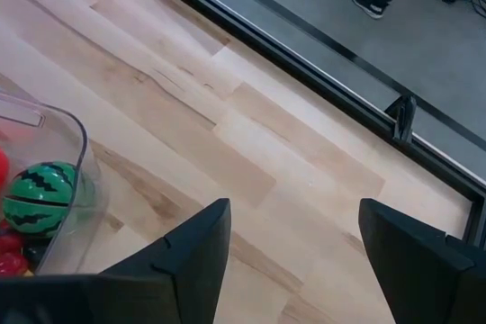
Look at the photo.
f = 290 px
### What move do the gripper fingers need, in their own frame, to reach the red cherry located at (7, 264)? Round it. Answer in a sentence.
The move is 21 centimeters to the left, 9 centimeters down and 8 centimeters forward.

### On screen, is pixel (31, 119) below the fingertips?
No.

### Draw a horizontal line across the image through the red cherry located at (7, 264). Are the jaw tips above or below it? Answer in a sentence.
In the image, the jaw tips are above the red cherry located at (7, 264).

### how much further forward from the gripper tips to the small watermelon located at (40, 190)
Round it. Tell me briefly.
Approximately 10 centimeters.

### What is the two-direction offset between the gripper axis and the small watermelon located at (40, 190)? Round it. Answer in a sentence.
In the end effector's frame, pointing the fingers straight at the small watermelon located at (40, 190) calls for a shift of 19 centimeters to the left and 4 centimeters down.

